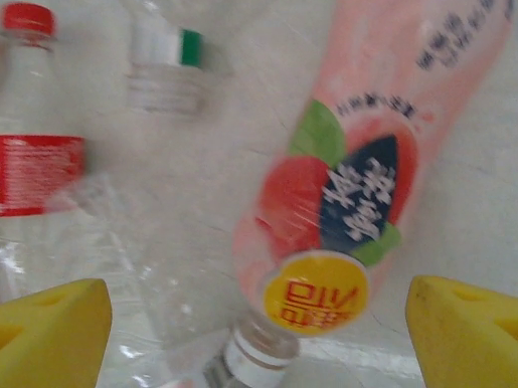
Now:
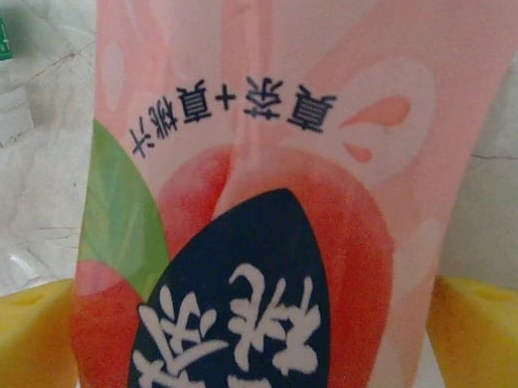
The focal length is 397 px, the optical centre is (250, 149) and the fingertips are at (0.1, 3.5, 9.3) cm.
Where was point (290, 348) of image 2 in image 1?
[383, 193]
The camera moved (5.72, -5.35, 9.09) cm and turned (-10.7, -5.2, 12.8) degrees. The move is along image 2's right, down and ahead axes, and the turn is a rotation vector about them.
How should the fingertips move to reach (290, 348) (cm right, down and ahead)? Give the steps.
In image 1: (383, 193)
Lens distortion: small
Corrected for the turn = (383, 193) rotated by (10.7, 5.2, -12.8) degrees = (423, 83)
Disparity in y = 83 - 348 = -265 px
Pixels from centre = 83 - 149 = -66 px
Depth = (focal length * move down - pixels from centre * move ahead) / disparity = (397 * (-5.35) - (-66) * 9.09) / (-265) = (-2123.95 - (-599.94)) / (-265) = -1524.01 / (-265) = 5.8 cm
Right of the camera = (x - centre x) * depth / focal length = (290 - 250) * 5.8 / 397 = 0.6 cm
Down from the camera = (y - centre y) * depth / focal length = (348 - 149) * 5.8 / 397 = 2.9 cm
Offset = (right, down, depth) - fingertips = (0.6, 2.9, 5.8) - (0.1, 3.5, 9.3) = (0.5, -0.6, -3.5) cm
Between the fingers? no
